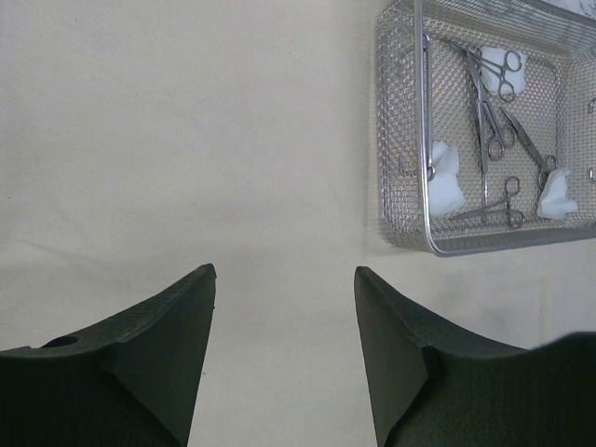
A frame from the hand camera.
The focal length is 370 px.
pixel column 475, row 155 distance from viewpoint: 42 cm
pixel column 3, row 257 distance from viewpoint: 23 cm
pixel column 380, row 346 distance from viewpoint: 10 cm
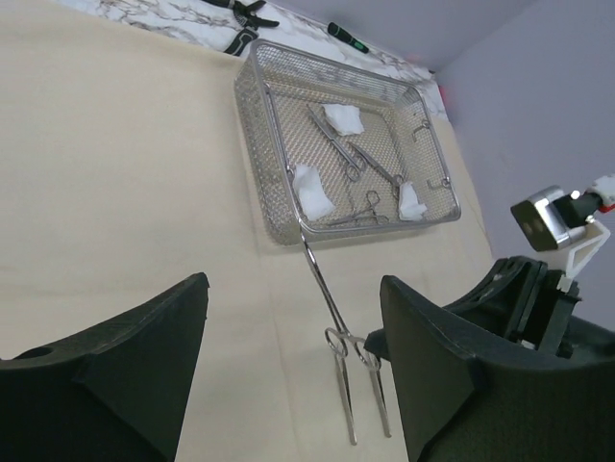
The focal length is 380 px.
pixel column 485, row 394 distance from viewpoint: 6 cm
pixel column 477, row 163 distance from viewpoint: 84 cm
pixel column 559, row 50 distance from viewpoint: 71 cm
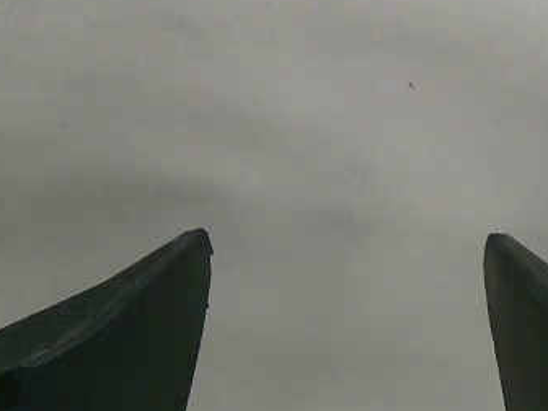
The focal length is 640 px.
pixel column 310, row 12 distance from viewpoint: 21 cm
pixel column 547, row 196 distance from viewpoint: 26 cm
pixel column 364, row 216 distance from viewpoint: 23 cm
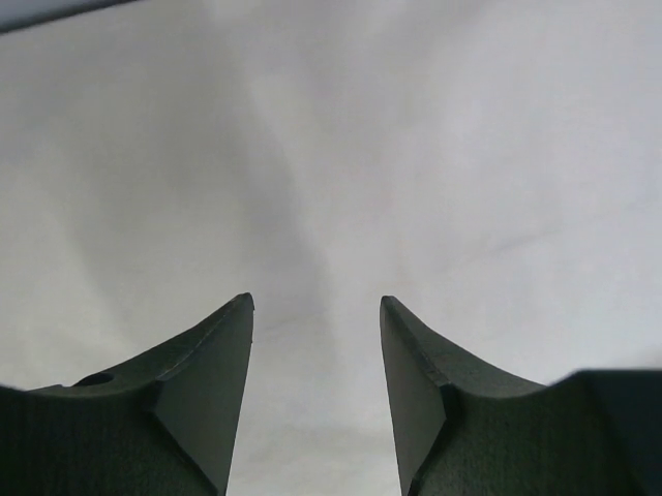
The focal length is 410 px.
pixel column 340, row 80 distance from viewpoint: 20 cm
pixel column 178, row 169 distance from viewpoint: 19 cm
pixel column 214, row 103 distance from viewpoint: 19 cm
